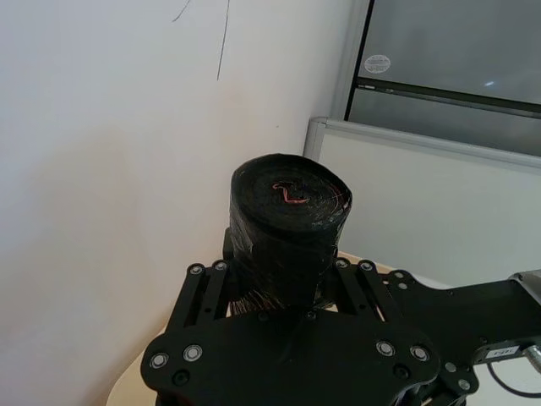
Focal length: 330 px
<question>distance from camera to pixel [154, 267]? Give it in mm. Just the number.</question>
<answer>319</answer>
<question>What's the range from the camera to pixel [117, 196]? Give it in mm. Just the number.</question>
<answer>248</answer>
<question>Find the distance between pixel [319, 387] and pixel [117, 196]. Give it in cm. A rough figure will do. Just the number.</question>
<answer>20</answer>
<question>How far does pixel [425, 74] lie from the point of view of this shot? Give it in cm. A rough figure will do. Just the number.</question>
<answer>102</answer>
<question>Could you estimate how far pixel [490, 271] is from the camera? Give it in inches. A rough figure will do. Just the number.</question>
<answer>31</answer>
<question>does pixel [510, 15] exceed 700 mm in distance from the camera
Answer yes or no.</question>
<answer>yes</answer>
